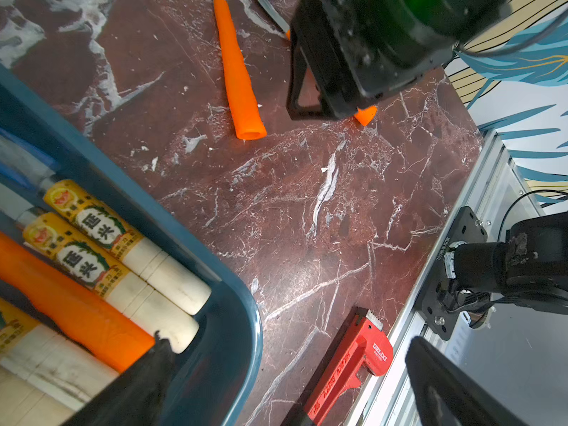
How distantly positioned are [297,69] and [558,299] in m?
0.331

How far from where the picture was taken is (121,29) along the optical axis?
8.57 inches

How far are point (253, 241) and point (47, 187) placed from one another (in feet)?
0.513

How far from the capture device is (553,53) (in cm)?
36.7

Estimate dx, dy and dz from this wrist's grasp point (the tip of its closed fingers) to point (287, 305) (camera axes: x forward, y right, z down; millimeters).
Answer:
(150, 2, 39)

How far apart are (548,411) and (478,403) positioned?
60.4cm

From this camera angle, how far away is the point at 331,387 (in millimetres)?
238

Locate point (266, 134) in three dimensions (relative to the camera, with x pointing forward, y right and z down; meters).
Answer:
(0.257, -0.019, -0.079)

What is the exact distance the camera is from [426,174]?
1.221 ft

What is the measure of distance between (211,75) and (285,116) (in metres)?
0.088

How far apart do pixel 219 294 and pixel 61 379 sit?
0.326 feet

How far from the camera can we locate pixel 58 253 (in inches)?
6.24

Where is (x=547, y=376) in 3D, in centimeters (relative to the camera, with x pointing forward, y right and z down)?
(41.8, 47.8, 27.7)

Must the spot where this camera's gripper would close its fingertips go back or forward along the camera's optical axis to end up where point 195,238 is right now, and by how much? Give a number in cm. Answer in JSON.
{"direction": "forward", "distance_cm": 5.4}

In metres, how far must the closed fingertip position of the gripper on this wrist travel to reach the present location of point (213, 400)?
0.101

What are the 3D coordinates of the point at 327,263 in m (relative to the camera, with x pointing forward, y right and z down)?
(0.272, 0.050, 0.054)

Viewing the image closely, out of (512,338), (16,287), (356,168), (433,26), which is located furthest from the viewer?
(512,338)

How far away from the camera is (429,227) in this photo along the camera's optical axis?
1.165 ft

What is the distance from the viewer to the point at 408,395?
289mm

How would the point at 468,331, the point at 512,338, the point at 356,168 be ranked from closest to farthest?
the point at 356,168 → the point at 468,331 → the point at 512,338

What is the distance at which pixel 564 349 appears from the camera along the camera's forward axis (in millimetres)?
458

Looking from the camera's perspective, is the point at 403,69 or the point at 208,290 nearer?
the point at 403,69

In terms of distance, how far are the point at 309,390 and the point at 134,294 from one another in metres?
0.188

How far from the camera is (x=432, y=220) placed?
1.182 ft

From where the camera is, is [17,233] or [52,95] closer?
[17,233]

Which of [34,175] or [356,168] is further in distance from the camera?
[356,168]

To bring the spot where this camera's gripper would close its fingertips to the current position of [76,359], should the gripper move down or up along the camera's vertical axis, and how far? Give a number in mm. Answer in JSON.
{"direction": "down", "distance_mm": 35}
